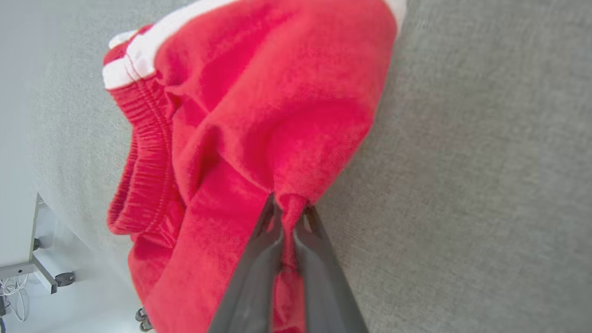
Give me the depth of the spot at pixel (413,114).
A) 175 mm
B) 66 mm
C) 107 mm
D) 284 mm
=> C)
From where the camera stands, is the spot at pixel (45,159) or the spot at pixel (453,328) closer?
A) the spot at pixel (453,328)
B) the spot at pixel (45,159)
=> A)
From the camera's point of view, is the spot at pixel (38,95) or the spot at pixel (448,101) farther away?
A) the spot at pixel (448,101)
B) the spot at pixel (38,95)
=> B)
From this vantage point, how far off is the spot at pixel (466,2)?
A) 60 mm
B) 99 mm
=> B)
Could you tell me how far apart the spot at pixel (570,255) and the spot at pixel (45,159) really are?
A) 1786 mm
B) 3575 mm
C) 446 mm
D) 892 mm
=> C)
